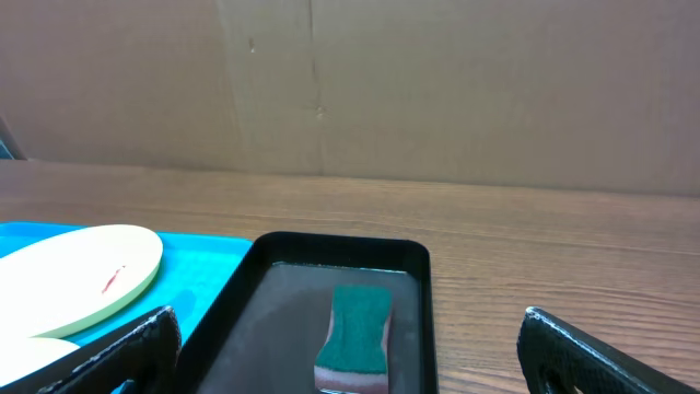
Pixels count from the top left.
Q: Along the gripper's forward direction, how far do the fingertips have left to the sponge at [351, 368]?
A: 4.3 in
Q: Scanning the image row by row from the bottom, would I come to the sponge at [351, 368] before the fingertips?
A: Yes
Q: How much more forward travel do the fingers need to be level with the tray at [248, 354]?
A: 5.7 in
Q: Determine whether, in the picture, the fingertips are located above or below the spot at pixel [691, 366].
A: Above
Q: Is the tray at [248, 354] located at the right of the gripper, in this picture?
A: No
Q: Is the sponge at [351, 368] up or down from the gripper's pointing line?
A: Down
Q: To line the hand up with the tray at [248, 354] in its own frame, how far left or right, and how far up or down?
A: 3.3 in to the left; 7.0 in down
